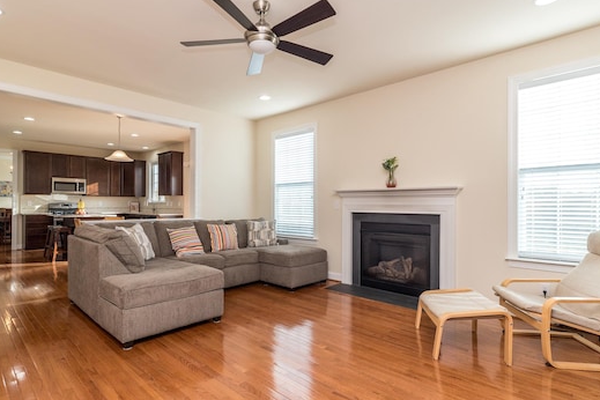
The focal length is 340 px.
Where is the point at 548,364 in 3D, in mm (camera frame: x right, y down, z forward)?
(1751, 1167, 2488)

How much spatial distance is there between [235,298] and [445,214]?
268cm

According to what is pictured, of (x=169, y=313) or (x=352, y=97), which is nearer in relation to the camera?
(x=169, y=313)

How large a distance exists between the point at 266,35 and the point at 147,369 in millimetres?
2493

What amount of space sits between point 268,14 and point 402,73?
2.01 metres

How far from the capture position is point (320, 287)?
185 inches

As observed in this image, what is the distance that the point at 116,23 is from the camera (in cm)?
286

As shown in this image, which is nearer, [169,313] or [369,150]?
[169,313]

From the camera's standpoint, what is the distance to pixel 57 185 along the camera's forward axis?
26.5ft

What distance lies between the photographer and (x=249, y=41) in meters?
2.48

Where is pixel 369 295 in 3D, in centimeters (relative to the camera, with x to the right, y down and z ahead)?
(85, 119, 427)

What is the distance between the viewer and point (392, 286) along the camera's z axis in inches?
176

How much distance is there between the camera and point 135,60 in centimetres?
362

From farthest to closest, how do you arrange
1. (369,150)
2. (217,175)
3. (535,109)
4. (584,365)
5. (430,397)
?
(217,175), (369,150), (535,109), (584,365), (430,397)

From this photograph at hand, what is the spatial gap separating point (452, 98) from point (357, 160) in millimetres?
1403

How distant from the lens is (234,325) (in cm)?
319

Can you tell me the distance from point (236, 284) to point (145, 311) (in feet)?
6.18

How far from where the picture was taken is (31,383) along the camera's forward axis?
2.04m

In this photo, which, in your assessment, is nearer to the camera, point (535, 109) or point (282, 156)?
point (535, 109)

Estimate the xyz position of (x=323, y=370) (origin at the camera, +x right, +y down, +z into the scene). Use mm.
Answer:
(155, 1179, 2349)

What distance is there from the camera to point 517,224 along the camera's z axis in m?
3.53

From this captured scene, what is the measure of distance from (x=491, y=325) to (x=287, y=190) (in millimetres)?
3497

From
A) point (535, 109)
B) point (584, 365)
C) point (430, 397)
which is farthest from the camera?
point (535, 109)
